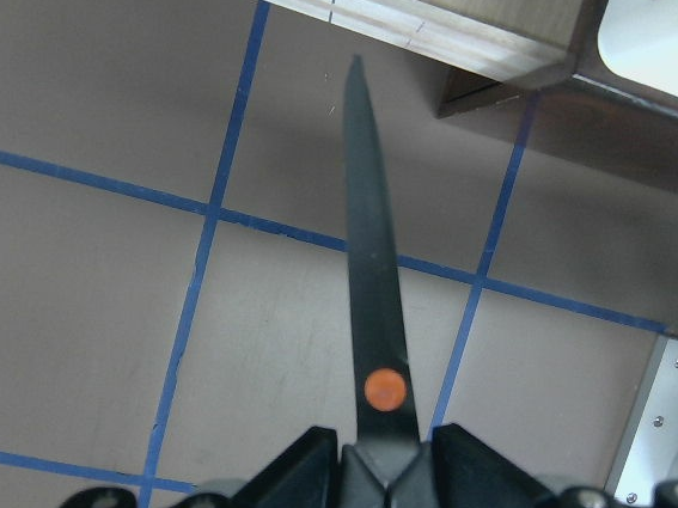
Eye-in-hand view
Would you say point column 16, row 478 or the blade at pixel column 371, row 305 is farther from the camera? Point column 16, row 478
